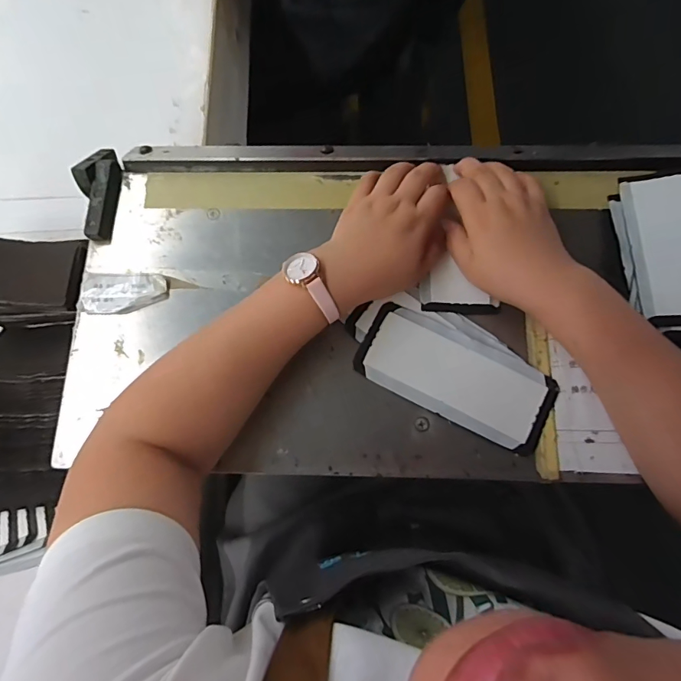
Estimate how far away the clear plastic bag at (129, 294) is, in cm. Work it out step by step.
Opposite edges: (80, 293), (168, 295)
Actual size ≈ 8.1 cm
Size in pixels = √((168 − 80)² + (295 − 293)²) = 88 px
Focal length ≈ 430 px
Depth = focal length × actual size / size in pixels = 430 × 8.1 / 88 = 39.6 cm
